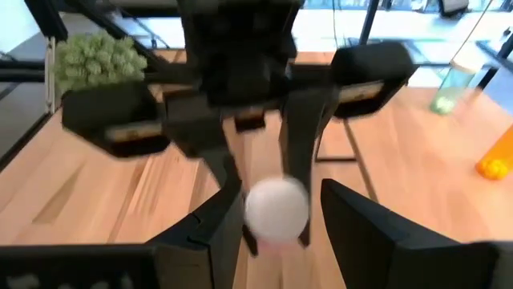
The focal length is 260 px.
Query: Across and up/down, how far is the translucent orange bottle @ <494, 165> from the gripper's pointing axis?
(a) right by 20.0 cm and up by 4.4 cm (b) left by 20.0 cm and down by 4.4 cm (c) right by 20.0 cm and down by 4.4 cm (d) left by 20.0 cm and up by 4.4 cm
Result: (c) right by 20.0 cm and down by 4.4 cm
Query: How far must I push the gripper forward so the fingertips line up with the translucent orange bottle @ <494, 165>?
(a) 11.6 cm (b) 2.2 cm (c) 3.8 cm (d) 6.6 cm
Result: (a) 11.6 cm
